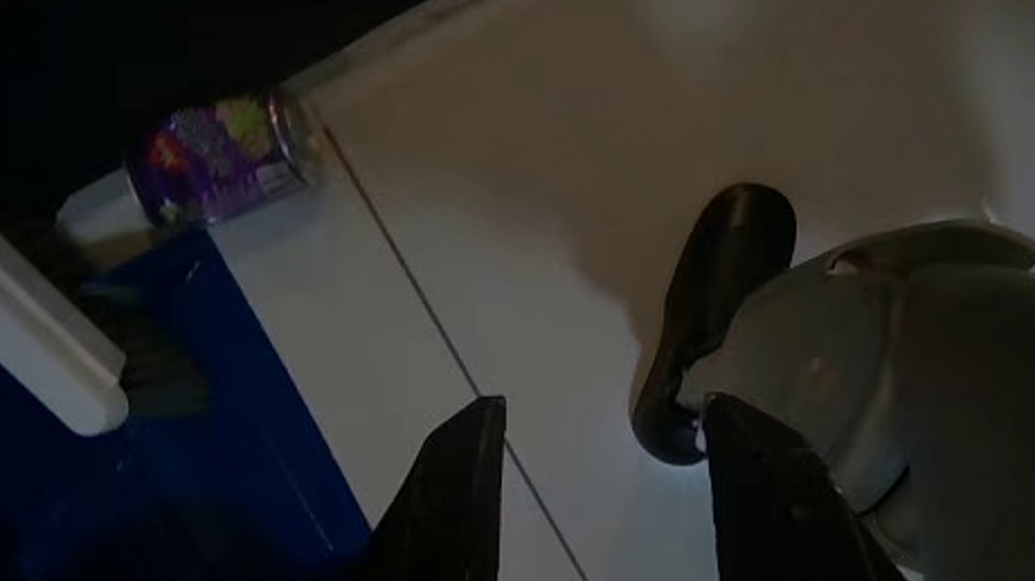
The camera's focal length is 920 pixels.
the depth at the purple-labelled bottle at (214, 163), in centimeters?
53 cm
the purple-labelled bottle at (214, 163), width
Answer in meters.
0.06 m
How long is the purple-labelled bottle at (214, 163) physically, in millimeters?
104 mm
